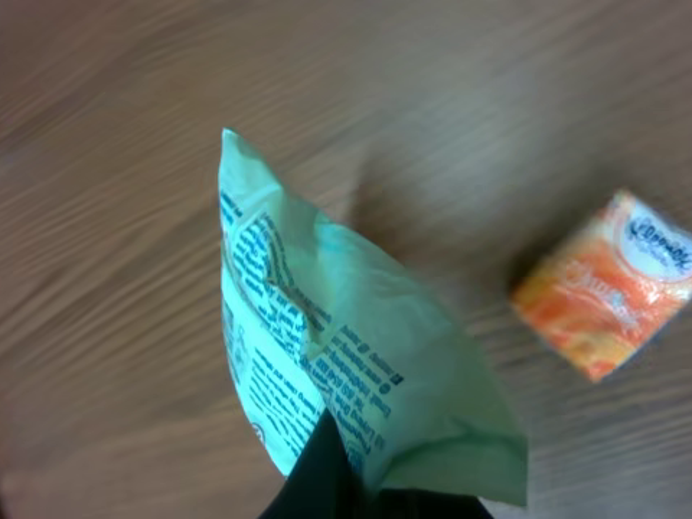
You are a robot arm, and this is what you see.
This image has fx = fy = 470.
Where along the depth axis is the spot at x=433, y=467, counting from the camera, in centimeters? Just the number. 6.6
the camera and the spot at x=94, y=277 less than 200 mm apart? no
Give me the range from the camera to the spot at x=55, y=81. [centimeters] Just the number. 30.2
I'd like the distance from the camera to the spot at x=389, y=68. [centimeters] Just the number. 23.9
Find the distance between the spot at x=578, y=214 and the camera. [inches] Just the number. 8.7
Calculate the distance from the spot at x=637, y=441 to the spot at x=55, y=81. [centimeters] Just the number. 39.4
